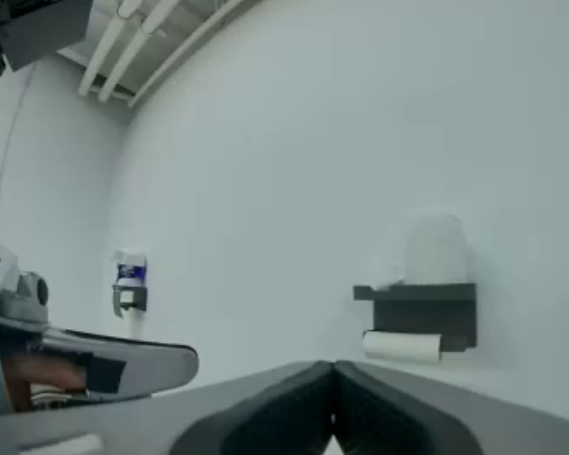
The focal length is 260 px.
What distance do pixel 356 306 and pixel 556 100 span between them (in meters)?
0.505

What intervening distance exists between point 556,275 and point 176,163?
1285 mm

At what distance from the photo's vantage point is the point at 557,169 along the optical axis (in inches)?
9.87

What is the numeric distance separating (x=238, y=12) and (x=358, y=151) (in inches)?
57.68

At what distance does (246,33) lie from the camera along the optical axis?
3.654 ft

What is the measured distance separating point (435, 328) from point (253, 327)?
1.310ft

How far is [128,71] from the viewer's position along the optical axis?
2.204 m

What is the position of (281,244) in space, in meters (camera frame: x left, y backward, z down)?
(0.008, -0.587, 0.039)

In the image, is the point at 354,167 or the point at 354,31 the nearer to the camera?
the point at 354,167

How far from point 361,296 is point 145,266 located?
3.392 ft

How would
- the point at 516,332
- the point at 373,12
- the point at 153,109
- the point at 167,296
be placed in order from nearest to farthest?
the point at 516,332, the point at 373,12, the point at 167,296, the point at 153,109

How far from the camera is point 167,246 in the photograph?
98.1 centimetres

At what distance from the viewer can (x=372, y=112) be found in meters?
0.513

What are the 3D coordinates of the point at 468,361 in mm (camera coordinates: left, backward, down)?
(-257, -287, 196)

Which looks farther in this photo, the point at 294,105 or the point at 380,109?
the point at 294,105

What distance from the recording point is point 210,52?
1.363m

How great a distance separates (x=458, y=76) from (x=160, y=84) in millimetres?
2185

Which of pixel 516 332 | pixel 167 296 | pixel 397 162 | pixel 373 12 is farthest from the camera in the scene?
pixel 167 296

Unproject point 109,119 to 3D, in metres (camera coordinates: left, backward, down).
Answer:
(1.647, -2.170, -0.984)

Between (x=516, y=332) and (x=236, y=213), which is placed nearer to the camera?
(x=516, y=332)

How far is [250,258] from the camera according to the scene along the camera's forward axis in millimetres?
647

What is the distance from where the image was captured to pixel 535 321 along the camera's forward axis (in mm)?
238

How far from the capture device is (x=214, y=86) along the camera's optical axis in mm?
1124
